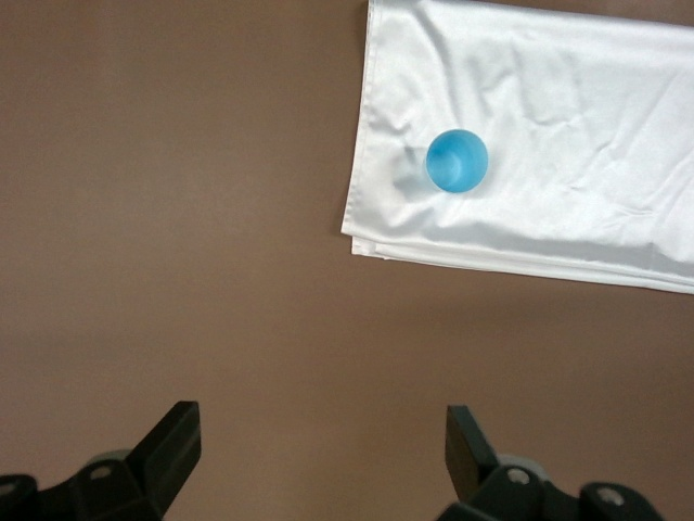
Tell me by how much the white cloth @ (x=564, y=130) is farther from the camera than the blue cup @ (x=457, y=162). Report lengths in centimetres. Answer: 7.5 centimetres
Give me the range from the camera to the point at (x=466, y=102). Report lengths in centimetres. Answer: 56.7 centimetres
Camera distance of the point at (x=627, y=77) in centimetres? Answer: 56.4 centimetres
